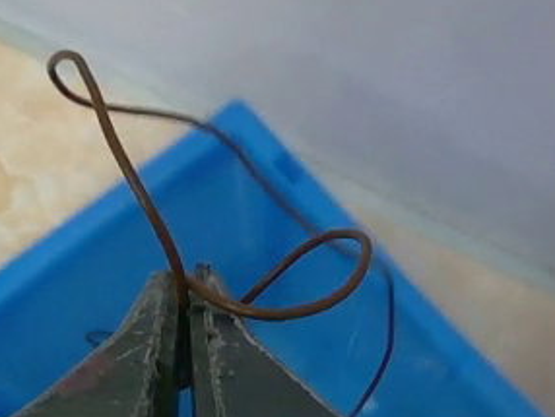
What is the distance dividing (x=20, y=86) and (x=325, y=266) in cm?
22.0

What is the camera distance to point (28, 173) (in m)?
0.401

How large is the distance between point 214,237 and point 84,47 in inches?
6.94

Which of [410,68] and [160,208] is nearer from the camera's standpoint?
[160,208]

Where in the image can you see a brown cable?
(152, 218)

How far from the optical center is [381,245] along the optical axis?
1.267ft

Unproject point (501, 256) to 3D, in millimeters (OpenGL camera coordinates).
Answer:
(109, -23, -384)

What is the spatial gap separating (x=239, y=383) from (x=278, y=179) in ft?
0.623

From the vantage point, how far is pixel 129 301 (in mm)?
308

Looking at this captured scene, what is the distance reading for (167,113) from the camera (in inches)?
16.33

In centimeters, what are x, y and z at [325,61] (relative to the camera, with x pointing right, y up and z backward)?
(2.0, 6.5, -33.4)

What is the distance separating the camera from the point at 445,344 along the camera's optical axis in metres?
0.255

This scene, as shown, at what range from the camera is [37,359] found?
28.0 centimetres

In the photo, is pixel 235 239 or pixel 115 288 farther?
pixel 235 239

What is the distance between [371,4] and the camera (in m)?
0.289

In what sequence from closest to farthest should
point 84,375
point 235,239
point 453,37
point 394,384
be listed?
1. point 84,375
2. point 453,37
3. point 394,384
4. point 235,239

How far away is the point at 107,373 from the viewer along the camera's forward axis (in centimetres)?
9.2

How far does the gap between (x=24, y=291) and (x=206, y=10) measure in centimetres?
15.7
